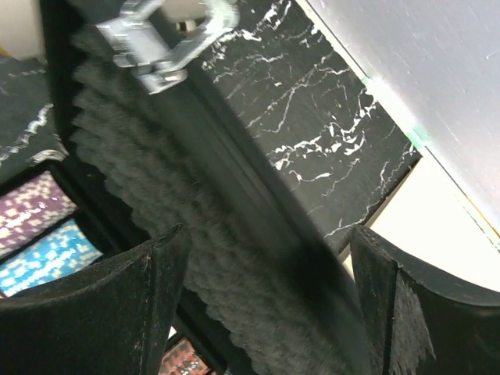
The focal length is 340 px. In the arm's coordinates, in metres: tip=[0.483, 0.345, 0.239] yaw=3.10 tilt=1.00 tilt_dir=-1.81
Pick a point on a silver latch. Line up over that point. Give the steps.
Silver latch: at (157, 62)
Going straight down, the gripper lands at: (267, 231)
Gap right in the image ≈ -0.046 m
Gap up in the image ≈ 0.057 m
Image right, in the arm's axes = (cos(yaw), sin(yaw)) = (cos(3.10), sin(3.10)) = (-0.999, 0.042)
Image up, in the arm's axes = (-sin(yaw), cos(yaw)) = (-0.042, -0.999)
Move = gap right × image right + gap up × image up = -0.046 × (-0.999, 0.042) + 0.057 × (-0.042, -0.999) = (0.044, -0.059) m
Goal = tip + move = (0.483, 0.345) + (0.044, -0.059) = (0.527, 0.286) m
Length of the move = √(0.044² + (-0.059)²) = 0.074 m
Already lined up (within 0.02 m)? 0.074 ≥ 0.02, so no
